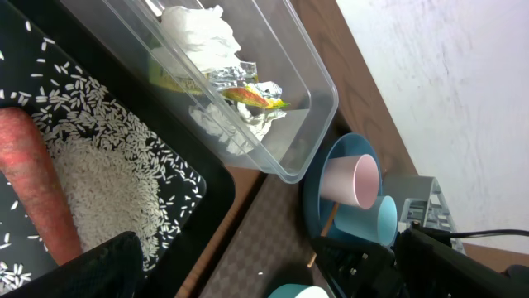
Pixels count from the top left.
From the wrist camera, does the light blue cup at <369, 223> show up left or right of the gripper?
Aligning the TCP with the light blue cup at <369, 223> requires a shift to the right.

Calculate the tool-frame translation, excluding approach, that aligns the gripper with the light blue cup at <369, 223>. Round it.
The sideways and vertical offset from the gripper's axis to the light blue cup at <369, 223> is 15 centimeters to the right and 20 centimeters down.

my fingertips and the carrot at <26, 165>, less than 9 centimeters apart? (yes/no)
No.

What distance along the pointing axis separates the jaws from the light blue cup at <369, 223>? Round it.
Measured along the approach axis, the fingertips are short of the light blue cup at <369, 223> by 24 centimeters.

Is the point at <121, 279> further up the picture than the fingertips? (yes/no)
No.

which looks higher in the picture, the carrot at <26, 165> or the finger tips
In the picture, the carrot at <26, 165> appears higher than the finger tips.

